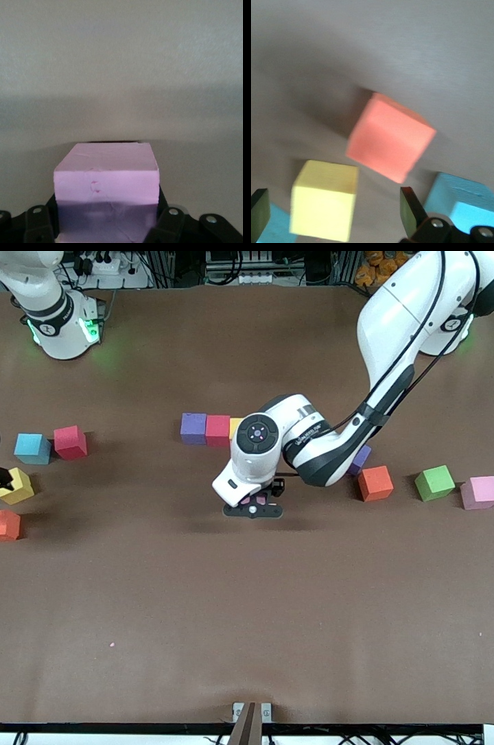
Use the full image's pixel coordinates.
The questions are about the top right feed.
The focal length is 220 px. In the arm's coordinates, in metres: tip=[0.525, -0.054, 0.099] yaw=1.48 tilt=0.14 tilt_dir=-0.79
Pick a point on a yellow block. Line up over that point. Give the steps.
Yellow block: pixel (323, 199)
Going straight down, the gripper lands at: (347, 140)
Gap right in the picture: about -0.021 m
Gap up in the picture: about -0.043 m
Picture right, in the arm's axes = (cos(yaw), sin(yaw)) = (cos(1.48), sin(1.48)) = (0.091, 0.996)
Picture up, in the arm's axes = (-sin(yaw), cos(yaw)) = (-0.996, 0.091)
Move = gap right * picture right + gap up * picture up = -0.021 * (0.091, 0.996) + (-0.043) * (-0.996, 0.091) = (0.041, -0.025) m
Goal = tip + move = (0.525, -0.054) + (0.041, -0.025) = (0.566, -0.079) m
Distance to move = sqrt(0.041^2 + (-0.025)^2) = 0.048 m
Lined up to begin with (within 0.02 m)? 0.048 >= 0.02, so no
